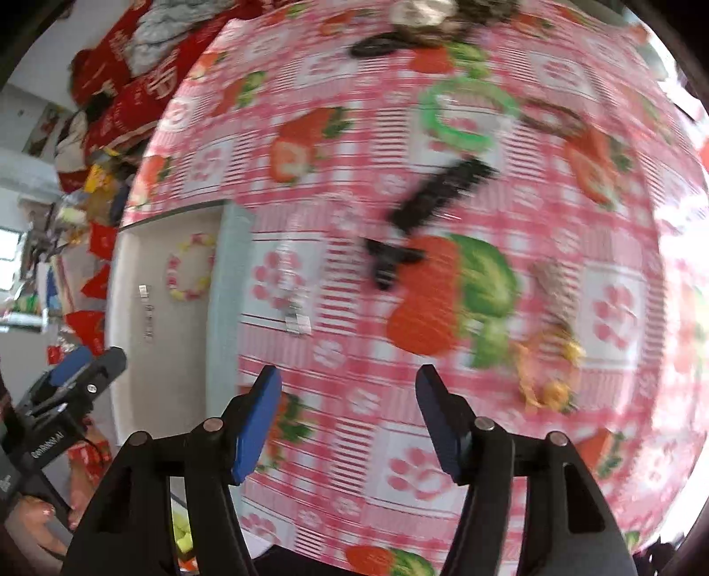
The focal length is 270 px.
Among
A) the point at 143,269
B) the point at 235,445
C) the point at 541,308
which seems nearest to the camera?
the point at 235,445

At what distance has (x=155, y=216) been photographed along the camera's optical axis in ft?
0.726

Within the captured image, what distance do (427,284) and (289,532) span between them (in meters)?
0.250

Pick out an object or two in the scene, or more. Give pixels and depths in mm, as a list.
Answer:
- strawberry tablecloth (443, 310): 163 mm

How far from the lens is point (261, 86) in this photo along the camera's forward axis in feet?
0.799

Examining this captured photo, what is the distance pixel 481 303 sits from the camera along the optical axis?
15.6cm

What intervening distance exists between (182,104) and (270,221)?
0.322m

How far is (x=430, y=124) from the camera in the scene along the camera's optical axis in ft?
0.574

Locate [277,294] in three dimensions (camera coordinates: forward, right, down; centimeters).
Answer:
(20.2, -5.4, -0.6)

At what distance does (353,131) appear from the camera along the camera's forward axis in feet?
0.641

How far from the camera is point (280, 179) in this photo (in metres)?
0.213

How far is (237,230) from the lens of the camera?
0.635 ft

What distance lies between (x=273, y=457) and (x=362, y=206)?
210 millimetres

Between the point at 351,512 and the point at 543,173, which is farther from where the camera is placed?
the point at 351,512

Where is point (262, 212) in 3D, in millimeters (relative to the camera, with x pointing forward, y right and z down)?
(215, -72, -76)

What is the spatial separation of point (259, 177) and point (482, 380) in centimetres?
24.2

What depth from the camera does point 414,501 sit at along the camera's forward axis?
155 mm

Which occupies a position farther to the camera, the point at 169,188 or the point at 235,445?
the point at 169,188
